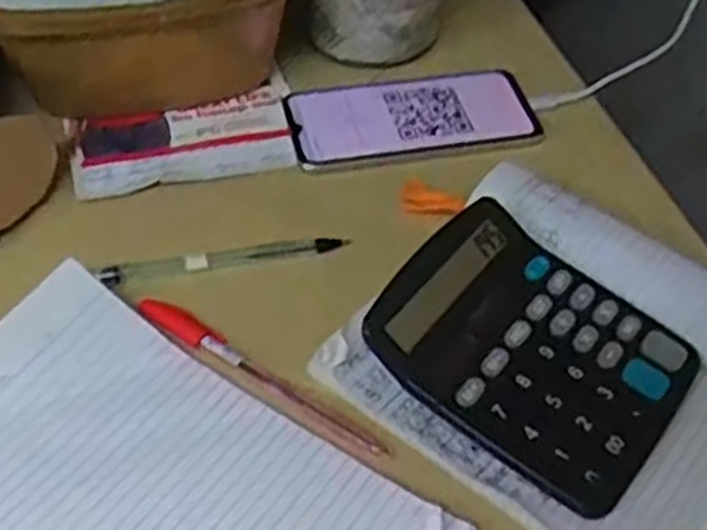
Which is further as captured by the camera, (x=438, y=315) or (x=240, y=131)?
(x=240, y=131)

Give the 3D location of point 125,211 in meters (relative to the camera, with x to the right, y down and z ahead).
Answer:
(-0.132, -0.031, 0.535)

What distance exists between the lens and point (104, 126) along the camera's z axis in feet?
1.91

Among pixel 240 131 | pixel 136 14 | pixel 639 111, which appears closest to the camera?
pixel 136 14

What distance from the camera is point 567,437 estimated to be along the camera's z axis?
0.42m

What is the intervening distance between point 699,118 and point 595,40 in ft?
1.30

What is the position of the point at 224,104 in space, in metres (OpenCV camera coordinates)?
(-0.084, -0.105, 0.600)

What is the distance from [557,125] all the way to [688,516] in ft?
0.90

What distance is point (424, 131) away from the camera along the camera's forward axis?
581 mm

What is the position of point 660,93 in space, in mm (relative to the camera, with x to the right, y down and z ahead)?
(379, -212, 1110)

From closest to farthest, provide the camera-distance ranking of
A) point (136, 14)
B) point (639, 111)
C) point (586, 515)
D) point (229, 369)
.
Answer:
1. point (586, 515)
2. point (229, 369)
3. point (136, 14)
4. point (639, 111)

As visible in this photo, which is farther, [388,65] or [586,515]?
[388,65]

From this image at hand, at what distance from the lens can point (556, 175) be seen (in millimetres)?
578

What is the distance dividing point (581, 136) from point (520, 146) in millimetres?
39

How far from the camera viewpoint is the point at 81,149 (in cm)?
56.6

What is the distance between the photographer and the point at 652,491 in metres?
0.41

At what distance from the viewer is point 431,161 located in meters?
0.56

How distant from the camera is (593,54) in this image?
1.44 m

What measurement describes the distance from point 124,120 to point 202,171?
70 mm

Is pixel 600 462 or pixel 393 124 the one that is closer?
pixel 600 462

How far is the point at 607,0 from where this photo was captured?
1.38 m

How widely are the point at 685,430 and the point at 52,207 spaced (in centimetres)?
36.5

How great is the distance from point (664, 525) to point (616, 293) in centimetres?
12.8
